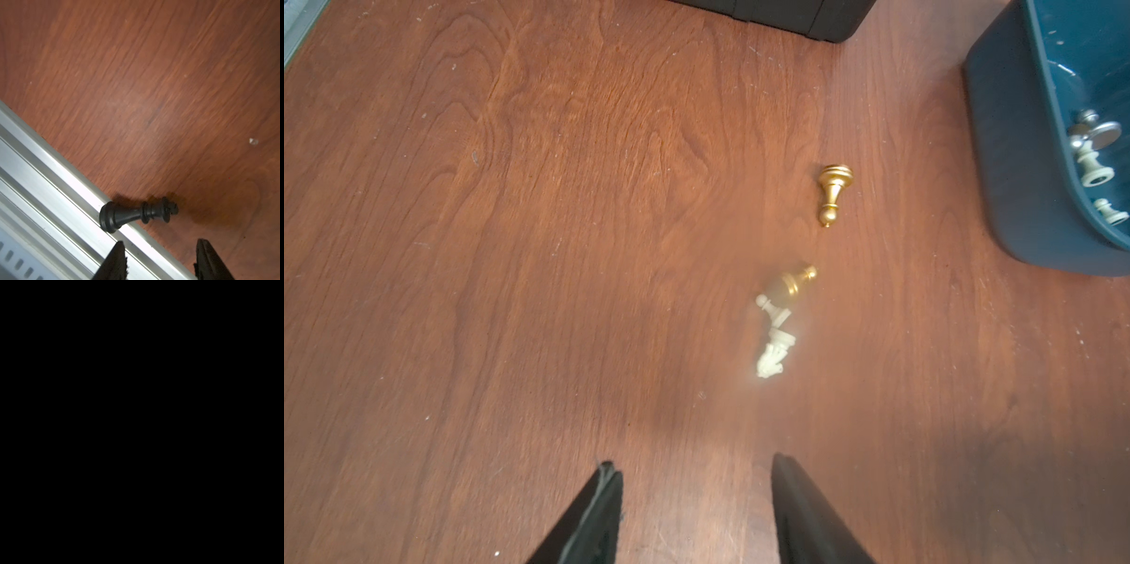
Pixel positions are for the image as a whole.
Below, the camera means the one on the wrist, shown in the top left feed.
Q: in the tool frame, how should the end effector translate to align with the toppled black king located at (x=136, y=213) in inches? Shift it 0.7in to the left and 0.3in up.
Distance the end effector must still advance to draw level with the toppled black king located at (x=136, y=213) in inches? About 0.8in, forward only.
